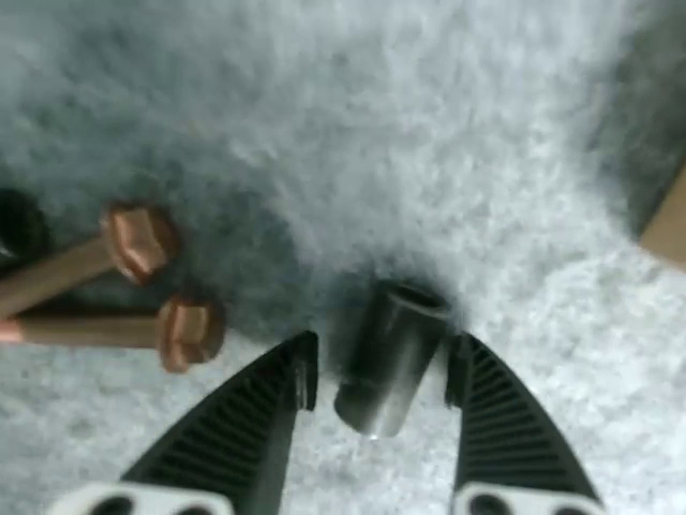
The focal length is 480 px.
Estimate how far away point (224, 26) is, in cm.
10.3
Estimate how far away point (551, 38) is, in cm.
10.2
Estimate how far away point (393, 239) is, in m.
0.11
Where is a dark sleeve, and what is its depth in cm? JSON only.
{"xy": [391, 323], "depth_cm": 10.7}
